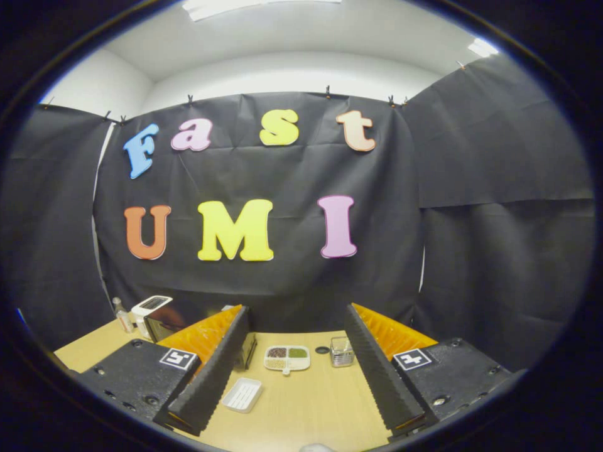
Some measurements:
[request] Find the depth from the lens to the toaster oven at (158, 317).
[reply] 48.3 centimeters.
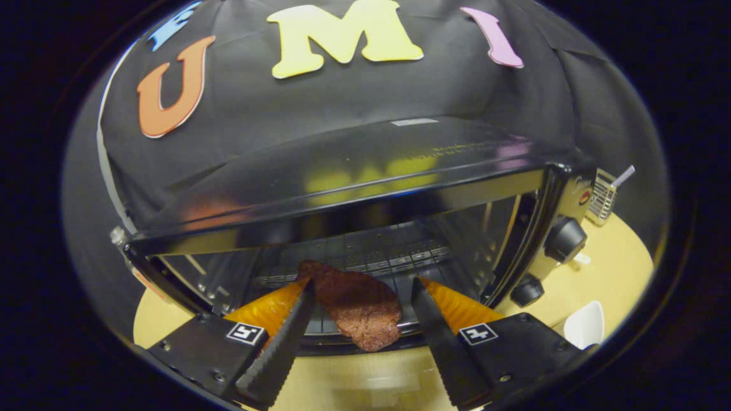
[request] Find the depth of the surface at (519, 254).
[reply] 10.5 centimeters.
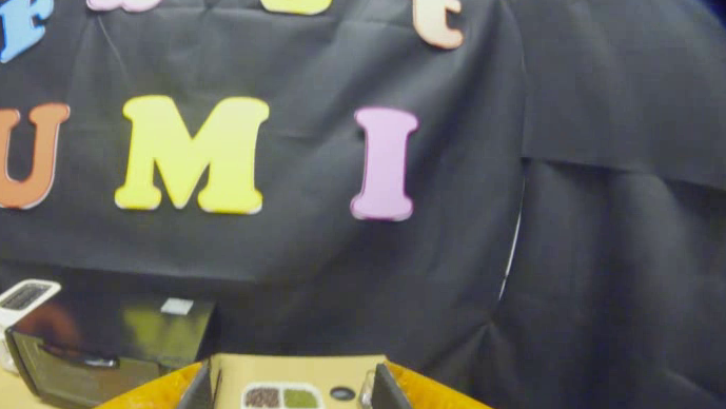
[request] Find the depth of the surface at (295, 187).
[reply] 78.2 centimeters.
